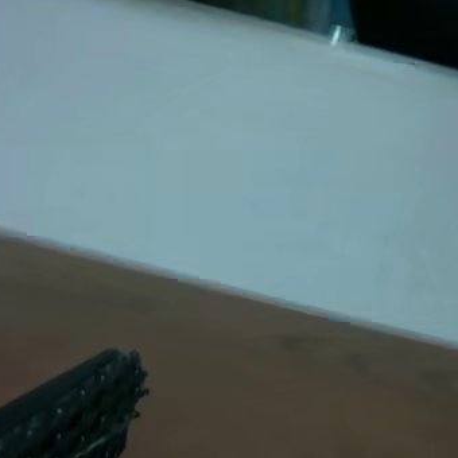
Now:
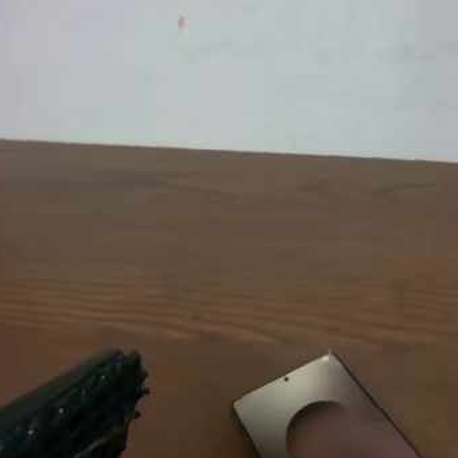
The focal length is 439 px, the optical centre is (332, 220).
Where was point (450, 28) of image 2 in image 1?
[435, 221]
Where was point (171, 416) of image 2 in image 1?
out of view
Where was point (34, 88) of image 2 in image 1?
[54, 196]
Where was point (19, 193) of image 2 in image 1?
[7, 295]
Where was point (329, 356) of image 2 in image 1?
out of view
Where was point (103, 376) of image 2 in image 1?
on the gripper
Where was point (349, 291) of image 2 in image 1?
out of view
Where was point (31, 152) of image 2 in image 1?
[30, 254]
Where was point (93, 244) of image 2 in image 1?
[66, 365]
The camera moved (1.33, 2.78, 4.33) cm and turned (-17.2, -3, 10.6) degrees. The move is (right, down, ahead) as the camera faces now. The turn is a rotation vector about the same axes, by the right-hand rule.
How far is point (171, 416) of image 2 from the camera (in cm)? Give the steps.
Same point in image 1: out of view, so can't triangulate
Depth: about 26.7 cm
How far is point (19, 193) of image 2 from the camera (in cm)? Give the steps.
Same point in image 1: (7, 295)
Lens distortion: small
With the camera's turn undone = (7, 295) rotated by (17.2, 3, -10.6) degrees = (55, 216)
Shift in x = 55 - 19 = 36 px
Pixels from centre = 55 - 332 = -277 px
Depth = (focal length * move right - pixels from centre * move ahead) / shift = (439 * 1.33 - (-277) * 4.33) / 36 = (583.87 - (-1199.41)) / 36 = 1783.28 / 36 = 49.5 cm
